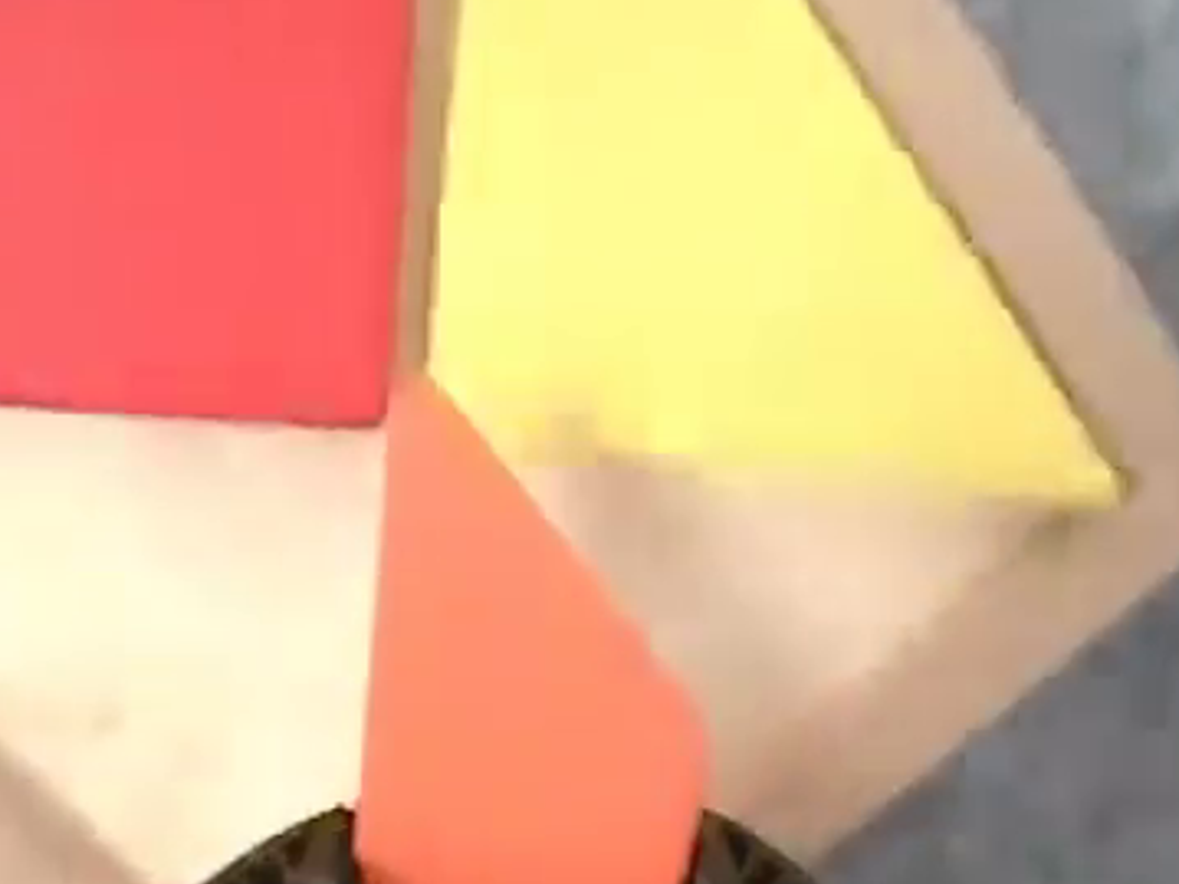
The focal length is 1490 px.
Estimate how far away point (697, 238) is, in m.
0.136
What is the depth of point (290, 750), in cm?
15.0
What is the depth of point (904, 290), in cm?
14.1
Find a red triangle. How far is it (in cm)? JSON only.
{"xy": [50, 195], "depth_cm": 12.7}
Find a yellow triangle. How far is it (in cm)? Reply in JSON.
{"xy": [711, 228], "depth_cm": 13.6}
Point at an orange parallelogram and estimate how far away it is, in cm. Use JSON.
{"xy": [517, 856], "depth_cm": 12.1}
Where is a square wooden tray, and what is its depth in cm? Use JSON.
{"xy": [1128, 543], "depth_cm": 15.1}
